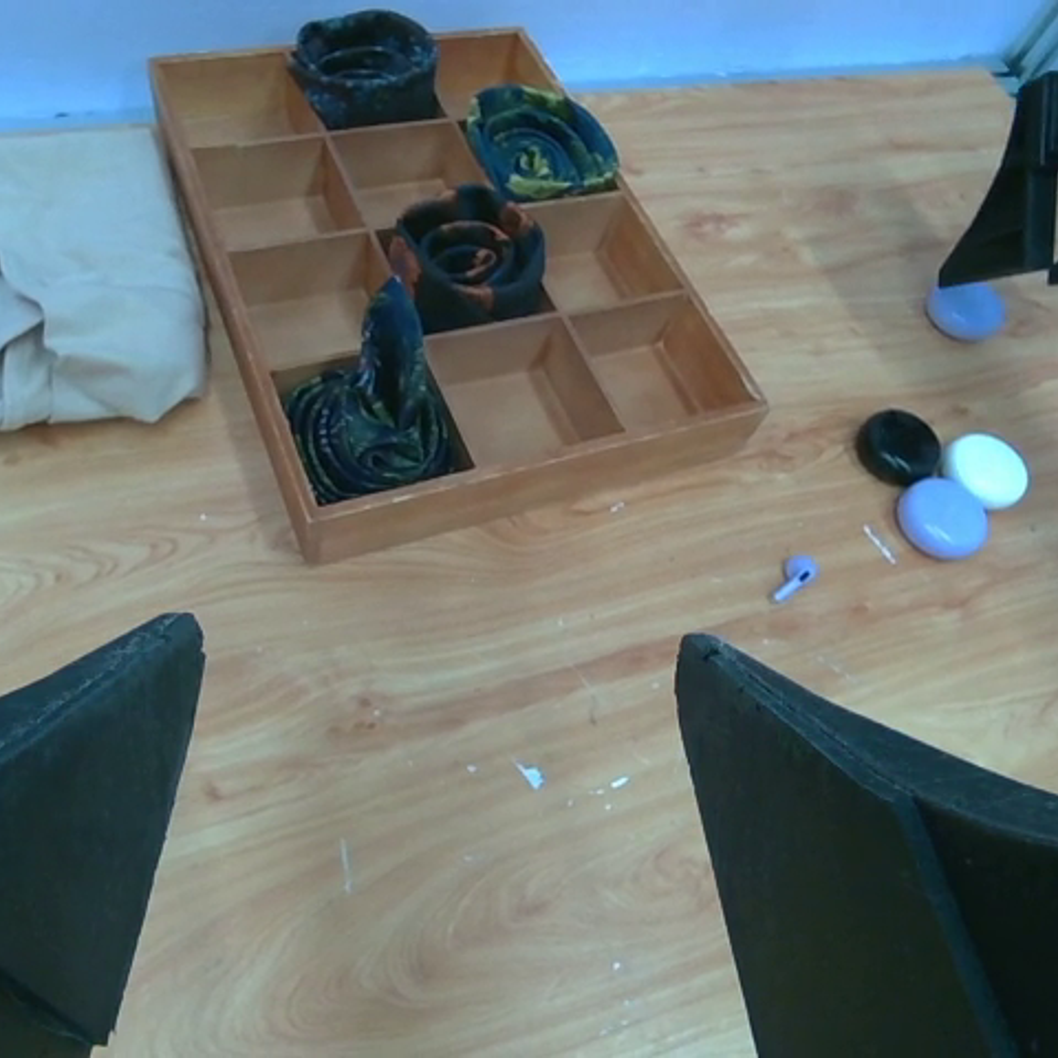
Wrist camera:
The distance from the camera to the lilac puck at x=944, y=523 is 48.0 cm.
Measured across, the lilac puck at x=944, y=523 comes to 5.1 cm.
